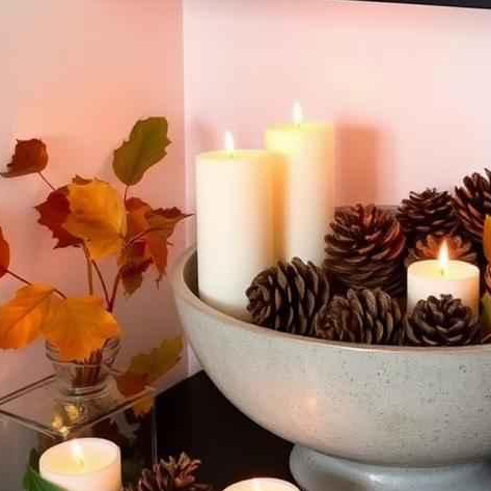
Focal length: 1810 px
(1) Is the tall white candle @ (232, 223) small enough across to fit a 0.1 meters opening?
Solution: Yep.
(2) I'd like the distance from the camera to the tall white candle @ (232, 223). Measure in metres. Digits only.
Solution: 1.5
